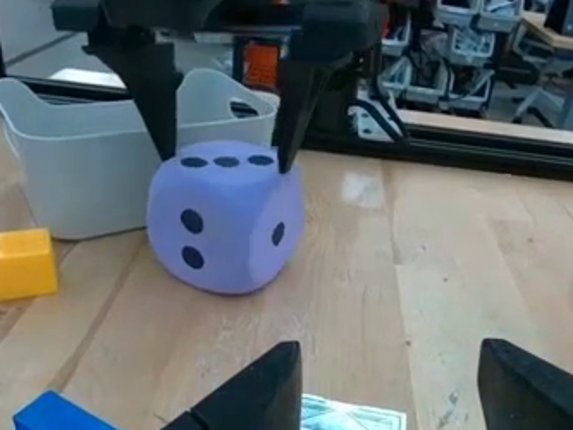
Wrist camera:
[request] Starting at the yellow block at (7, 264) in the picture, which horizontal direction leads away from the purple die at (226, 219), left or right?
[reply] left
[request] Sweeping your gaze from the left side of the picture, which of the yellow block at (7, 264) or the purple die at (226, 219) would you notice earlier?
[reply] the yellow block
